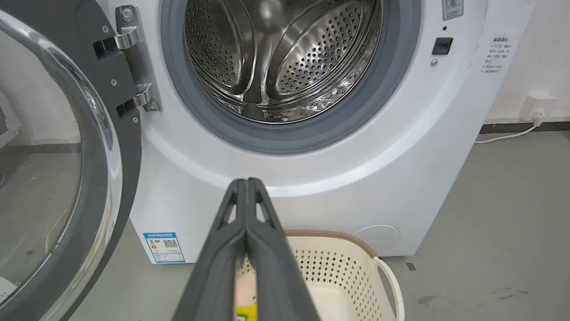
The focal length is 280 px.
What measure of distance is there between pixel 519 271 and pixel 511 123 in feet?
2.176

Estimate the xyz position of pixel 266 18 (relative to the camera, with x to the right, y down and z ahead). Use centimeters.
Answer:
(-4.7, -34.8, 68.4)

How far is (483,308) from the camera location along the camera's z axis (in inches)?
23.21

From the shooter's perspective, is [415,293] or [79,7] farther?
[415,293]

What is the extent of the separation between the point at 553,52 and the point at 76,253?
1.390 m

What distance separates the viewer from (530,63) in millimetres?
987

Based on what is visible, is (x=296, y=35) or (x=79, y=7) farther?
(x=296, y=35)

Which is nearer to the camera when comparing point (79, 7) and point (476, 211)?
point (79, 7)

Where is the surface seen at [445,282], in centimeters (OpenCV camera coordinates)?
(35.6, 27.2, 63.6)

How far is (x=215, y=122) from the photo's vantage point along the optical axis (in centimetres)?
42.7

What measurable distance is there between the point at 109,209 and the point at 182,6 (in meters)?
0.253

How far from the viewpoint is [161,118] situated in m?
0.411

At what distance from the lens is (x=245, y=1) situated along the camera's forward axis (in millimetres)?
654

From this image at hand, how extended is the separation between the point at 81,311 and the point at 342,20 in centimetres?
87.4

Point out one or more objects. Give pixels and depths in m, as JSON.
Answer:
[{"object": "door", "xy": [82, 42], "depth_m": 0.258}]

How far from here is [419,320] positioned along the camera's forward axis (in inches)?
22.27

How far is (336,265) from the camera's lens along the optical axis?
1.885 ft

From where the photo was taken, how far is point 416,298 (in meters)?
0.604
